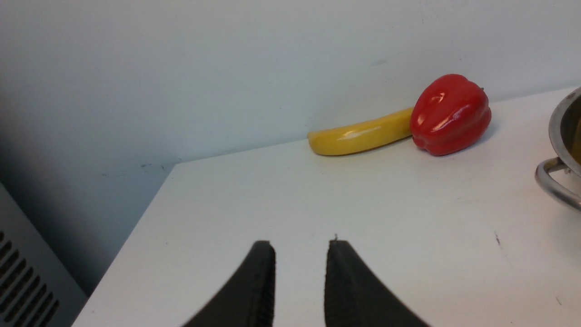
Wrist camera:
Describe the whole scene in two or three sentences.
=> A white surface stands against a pale wall, with a long yellow object and a red bell pepper lying near its back edge. Part of a metal container with a handle shows at the right edge. Dark gripper fingers reach in from the bottom of the picture.
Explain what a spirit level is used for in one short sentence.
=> A spirit level is used to check whether a surface is perfectly horizontal or vertical.
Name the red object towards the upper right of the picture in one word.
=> Pepper
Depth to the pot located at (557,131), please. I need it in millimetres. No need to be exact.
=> 326 millimeters
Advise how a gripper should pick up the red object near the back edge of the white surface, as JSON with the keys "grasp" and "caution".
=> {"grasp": "Close the fingers around its rounded sides from above", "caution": "Use gentle force, and avoid bumping the yellow object beside it"}
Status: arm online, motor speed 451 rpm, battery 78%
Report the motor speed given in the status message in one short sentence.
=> The motor speed is 451 rpm.
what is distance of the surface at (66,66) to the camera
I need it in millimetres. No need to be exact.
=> 552 millimeters
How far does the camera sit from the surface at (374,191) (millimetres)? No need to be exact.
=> 443 millimeters
